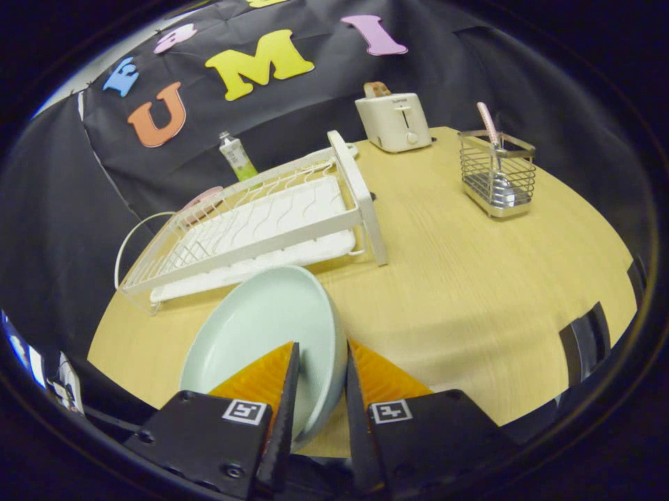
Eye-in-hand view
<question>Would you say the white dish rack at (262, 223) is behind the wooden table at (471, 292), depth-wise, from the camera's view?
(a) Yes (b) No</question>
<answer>(a) Yes</answer>
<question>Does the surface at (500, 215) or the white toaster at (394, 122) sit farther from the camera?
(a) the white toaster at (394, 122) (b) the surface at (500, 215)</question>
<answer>(a) the white toaster at (394, 122)</answer>
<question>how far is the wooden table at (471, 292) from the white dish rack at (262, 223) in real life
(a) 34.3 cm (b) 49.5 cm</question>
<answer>(a) 34.3 cm</answer>
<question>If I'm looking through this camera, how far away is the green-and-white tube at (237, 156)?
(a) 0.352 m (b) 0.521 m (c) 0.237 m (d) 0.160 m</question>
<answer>(b) 0.521 m</answer>
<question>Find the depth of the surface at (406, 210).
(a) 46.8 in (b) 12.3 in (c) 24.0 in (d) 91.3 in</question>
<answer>(b) 12.3 in</answer>
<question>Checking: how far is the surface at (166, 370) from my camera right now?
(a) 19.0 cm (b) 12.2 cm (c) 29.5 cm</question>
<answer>(a) 19.0 cm</answer>
